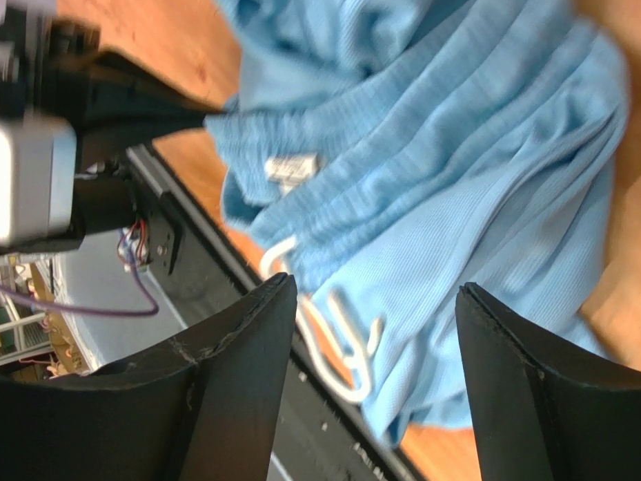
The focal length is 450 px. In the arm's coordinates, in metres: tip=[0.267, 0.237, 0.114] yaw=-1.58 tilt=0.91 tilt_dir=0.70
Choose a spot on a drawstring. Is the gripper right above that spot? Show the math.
Drawstring: at (356, 361)
Where the gripper would land: (448, 260)
Error right in the image ≈ -0.060 m
Error up in the image ≈ -0.070 m
Image right, in the arm's axes = (cos(yaw), sin(yaw)) = (cos(-1.58), sin(-1.58)) = (-0.009, -1.000)
Image up, in the arm's axes = (-sin(yaw), cos(yaw)) = (1.000, -0.009)
Move = error right × image right + error up × image up = -0.060 × (-0.009, -1.000) + (-0.070) × (1.000, -0.009) = (-0.069, 0.061) m
Goal = tip + move = (0.267, 0.237) + (-0.069, 0.061) = (0.198, 0.298) m
Distance to move = √((-0.069)² + 0.061²) = 0.092 m
Lined up (within 0.02 m)? 0.092 ≥ 0.02, so no
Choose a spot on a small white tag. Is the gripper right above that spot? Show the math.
Small white tag: at (292, 171)
Where the gripper would land: (448, 260)
Error right in the image ≈ -0.083 m
Error up in the image ≈ 0.034 m
Image right, in the arm's axes = (cos(yaw), sin(yaw)) = (cos(-1.58), sin(-1.58)) = (-0.009, -1.000)
Image up, in the arm's axes = (-sin(yaw), cos(yaw)) = (1.000, -0.009)
Move = error right × image right + error up × image up = -0.083 × (-0.009, -1.000) + 0.034 × (1.000, -0.009) = (0.035, 0.083) m
Goal = tip + move = (0.267, 0.237) + (0.035, 0.083) = (0.302, 0.320) m
Distance to move = √(0.035² + 0.083²) = 0.090 m
Lined up (within 0.02 m)? 0.090 ≥ 0.02, so no
